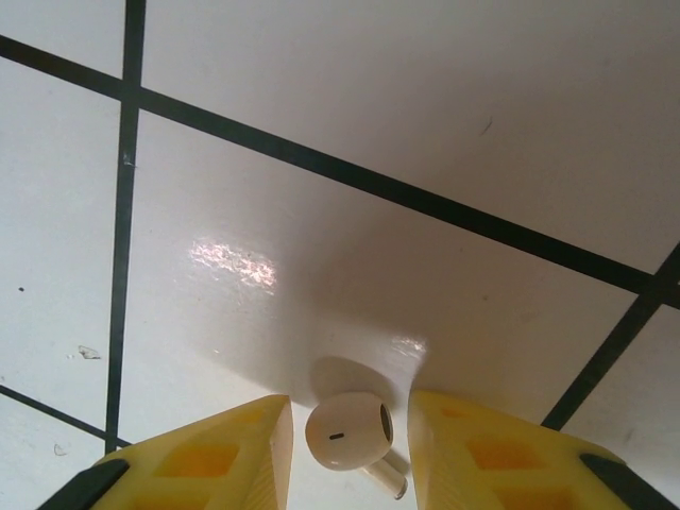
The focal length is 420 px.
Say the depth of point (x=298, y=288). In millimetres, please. Around 86 mm
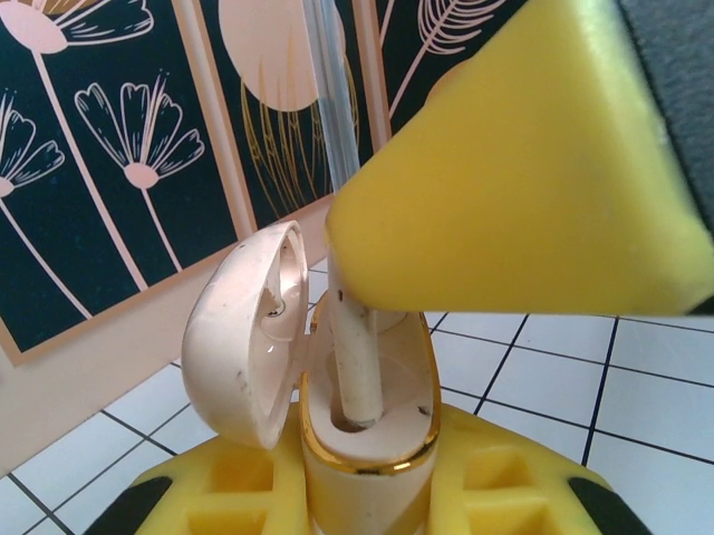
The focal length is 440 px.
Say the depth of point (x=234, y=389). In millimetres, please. Around 57 mm
